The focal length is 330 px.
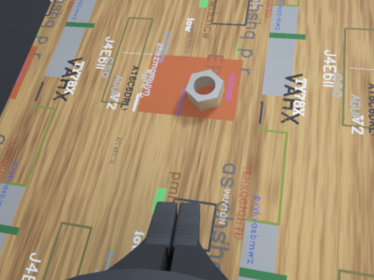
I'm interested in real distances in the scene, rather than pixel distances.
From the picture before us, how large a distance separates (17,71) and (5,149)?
55.9cm

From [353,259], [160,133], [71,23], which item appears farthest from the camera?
[71,23]

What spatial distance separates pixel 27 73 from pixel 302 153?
24.5cm

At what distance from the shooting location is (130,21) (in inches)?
12.23

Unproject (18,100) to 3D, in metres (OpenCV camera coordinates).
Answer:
(-0.144, -0.034, 0.294)

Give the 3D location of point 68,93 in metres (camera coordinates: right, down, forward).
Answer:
(-0.101, -0.039, 0.289)

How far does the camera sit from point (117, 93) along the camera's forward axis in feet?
0.921

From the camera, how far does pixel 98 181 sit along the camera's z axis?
0.251 meters

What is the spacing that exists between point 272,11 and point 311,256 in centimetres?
20.3

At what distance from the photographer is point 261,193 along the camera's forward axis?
227 mm

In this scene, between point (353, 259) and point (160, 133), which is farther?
point (160, 133)

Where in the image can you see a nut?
(202,82)

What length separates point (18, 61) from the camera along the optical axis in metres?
0.759

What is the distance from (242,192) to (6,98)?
0.680 meters

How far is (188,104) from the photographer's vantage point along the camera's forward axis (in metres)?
0.265

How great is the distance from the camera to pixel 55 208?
0.248 m

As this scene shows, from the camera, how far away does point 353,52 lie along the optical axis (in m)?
0.259

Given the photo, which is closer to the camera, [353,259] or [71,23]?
[353,259]
